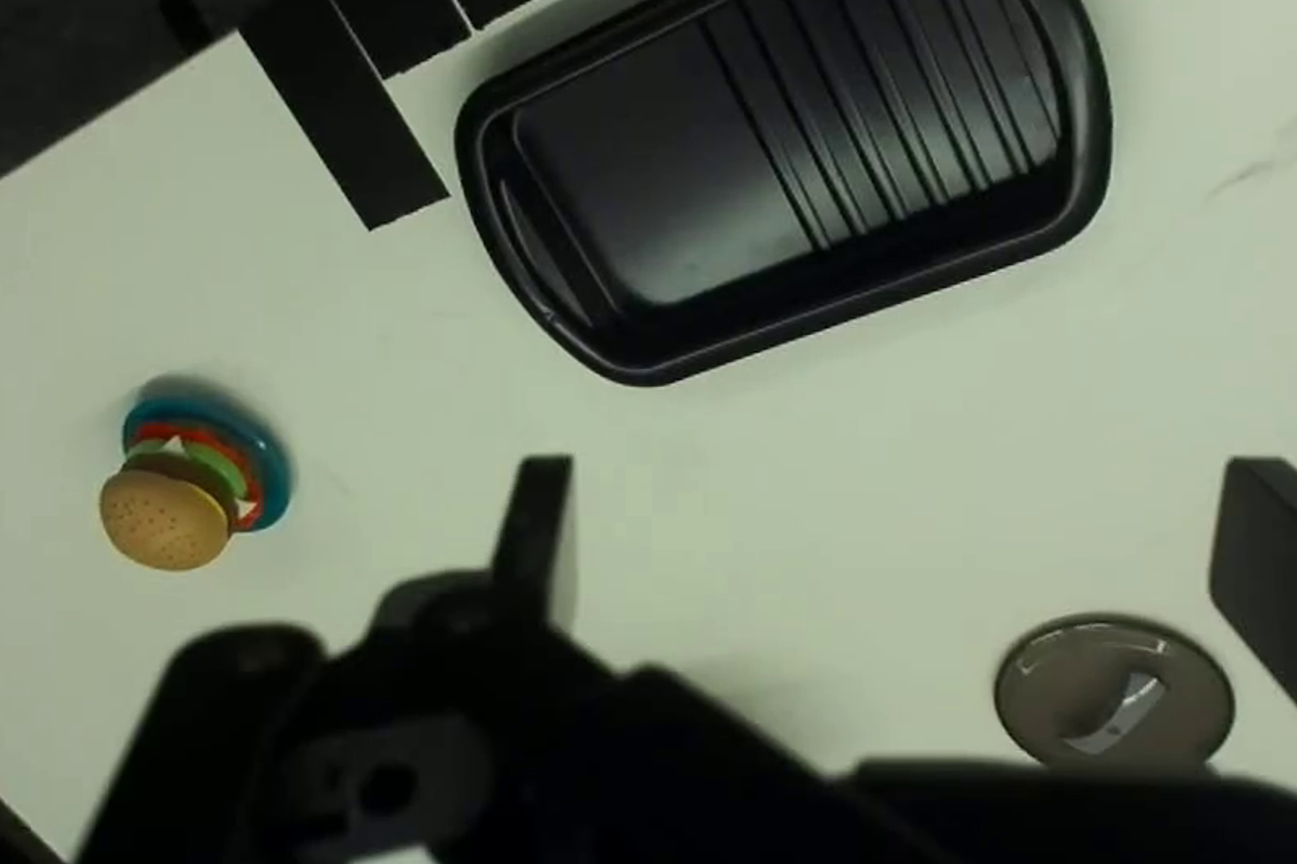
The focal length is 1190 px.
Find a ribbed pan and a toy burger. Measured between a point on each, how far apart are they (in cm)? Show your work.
Ribbed pan: pixel (781, 130), depth ≈ 48.3 cm
Toy burger: pixel (167, 520), depth ≈ 63.2 cm
Gap in the image plane ≈ 36.0 cm
Depth gap = 63.2 - 48.3 = 14.9 cm
Distance = √(gap in the image plane² + depth gap²) = √(36.0² + 14.9²) = 39.0 cm
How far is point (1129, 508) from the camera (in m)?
0.542
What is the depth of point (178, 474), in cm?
63.1
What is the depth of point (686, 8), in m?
0.462
